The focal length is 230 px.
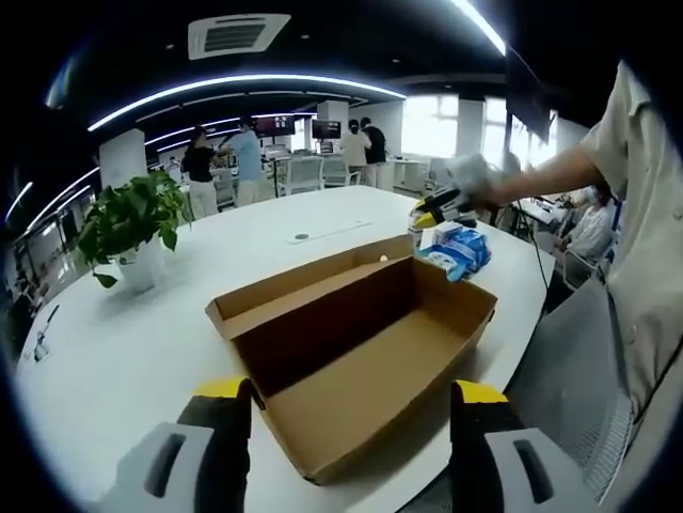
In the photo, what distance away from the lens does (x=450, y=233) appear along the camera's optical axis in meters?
0.540

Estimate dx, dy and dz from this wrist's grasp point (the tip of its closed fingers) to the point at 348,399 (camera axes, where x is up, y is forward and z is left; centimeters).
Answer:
(-9.0, 11.2, 0.2)

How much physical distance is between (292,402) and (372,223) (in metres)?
0.612

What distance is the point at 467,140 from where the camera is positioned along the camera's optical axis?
140.66 inches

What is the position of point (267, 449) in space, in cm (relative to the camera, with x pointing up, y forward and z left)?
(-18.3, 17.8, 9.1)

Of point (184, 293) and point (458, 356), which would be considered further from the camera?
point (184, 293)

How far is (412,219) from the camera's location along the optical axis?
1.489ft

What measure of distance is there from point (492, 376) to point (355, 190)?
1.138m

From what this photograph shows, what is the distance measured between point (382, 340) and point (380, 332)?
1.5cm

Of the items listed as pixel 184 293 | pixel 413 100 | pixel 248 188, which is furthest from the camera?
pixel 413 100

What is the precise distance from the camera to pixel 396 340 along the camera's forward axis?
31.5 cm

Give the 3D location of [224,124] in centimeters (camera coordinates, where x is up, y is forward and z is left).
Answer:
(420.8, 431.9, 348.2)

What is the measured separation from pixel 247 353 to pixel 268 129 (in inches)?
131.03

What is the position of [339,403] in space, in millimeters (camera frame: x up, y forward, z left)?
(-143, 232, 14)

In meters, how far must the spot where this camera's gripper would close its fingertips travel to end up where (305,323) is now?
0.144

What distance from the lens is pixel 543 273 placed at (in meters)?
0.491

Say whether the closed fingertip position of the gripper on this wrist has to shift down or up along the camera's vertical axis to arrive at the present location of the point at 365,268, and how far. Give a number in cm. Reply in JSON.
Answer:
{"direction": "up", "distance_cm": 6.9}

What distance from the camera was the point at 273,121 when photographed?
8.137 feet

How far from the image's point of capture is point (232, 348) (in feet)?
0.629

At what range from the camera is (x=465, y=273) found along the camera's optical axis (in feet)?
1.475

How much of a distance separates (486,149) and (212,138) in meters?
6.670

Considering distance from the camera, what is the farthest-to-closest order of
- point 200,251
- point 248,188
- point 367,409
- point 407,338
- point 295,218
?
point 248,188, point 295,218, point 200,251, point 407,338, point 367,409

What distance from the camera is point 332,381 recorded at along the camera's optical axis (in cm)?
25.8

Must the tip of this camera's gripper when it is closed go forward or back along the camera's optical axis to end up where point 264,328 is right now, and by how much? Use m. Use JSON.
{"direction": "forward", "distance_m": 0.099}

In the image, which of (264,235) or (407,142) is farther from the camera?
(407,142)

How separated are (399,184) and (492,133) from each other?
2.396 m

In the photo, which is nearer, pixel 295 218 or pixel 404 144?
pixel 295 218
